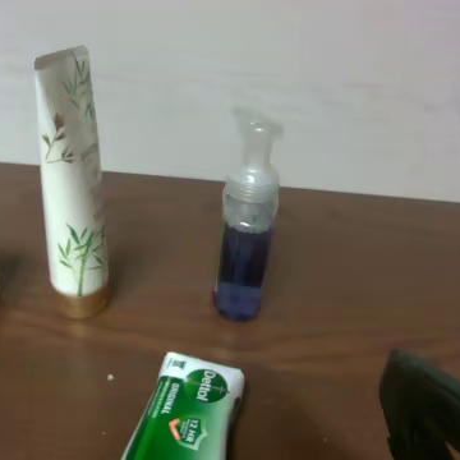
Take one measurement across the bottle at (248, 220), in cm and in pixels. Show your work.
Physical span ≈ 3.7 cm
Edge pixels: (224, 218), (272, 222)
Span in the image = √((272 − 224)² + (222 − 218)²) = 48 px
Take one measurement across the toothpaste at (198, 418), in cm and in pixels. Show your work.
Physical span ≈ 5.0 cm
Edge pixels: (146, 405), (228, 426)
Span in the image = √((228 − 146)² + (426 − 405)²) = 85 px
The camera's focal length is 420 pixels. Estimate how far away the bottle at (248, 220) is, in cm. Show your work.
Depth = focal length × physical span ÷ span in the image = 420 × 3.7 ÷ 48 = 32.4 cm
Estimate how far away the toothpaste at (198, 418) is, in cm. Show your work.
Depth = focal length × physical span ÷ span in the image = 420 × 5.0 ÷ 85 = 24.7 cm
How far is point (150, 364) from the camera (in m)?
0.311
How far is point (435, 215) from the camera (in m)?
0.557
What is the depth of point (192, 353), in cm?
32.3
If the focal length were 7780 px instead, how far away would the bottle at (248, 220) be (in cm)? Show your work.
Depth = focal length × physical span ÷ span in the image = 7780 × 3.7 ÷ 48 = 599.7 cm
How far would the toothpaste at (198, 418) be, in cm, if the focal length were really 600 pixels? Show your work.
Depth = focal length × physical span ÷ span in the image = 600 × 5.0 ÷ 85 = 35.3 cm
